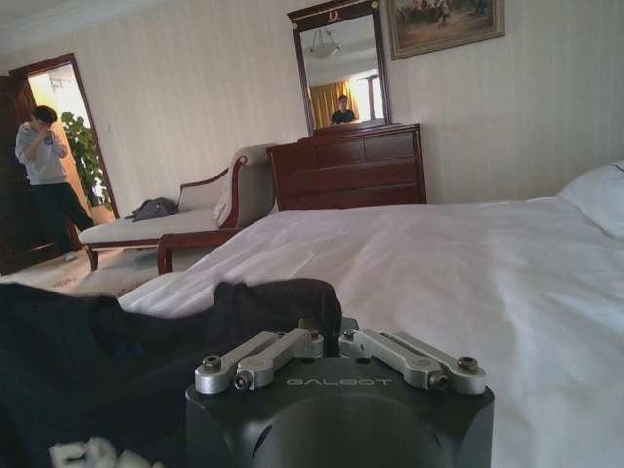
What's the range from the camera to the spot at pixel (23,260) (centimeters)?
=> 400.5 centimeters
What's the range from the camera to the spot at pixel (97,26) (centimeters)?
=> 363.7 centimeters
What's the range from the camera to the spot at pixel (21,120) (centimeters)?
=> 402.0 centimeters
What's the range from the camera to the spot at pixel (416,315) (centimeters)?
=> 56.7 centimeters
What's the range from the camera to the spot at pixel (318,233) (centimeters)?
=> 110.1 centimeters
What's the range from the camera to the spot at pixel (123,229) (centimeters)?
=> 335.3 centimeters
